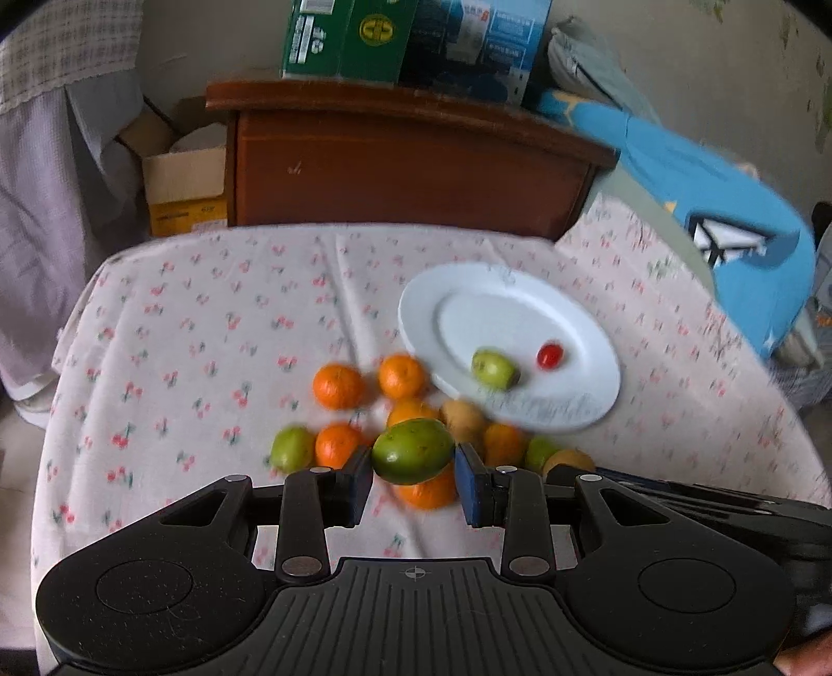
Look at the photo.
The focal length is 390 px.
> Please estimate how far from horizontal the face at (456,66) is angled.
88 degrees
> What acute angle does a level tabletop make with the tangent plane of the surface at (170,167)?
80 degrees
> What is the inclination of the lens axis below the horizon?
41 degrees
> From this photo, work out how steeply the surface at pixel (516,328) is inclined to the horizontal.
1 degree
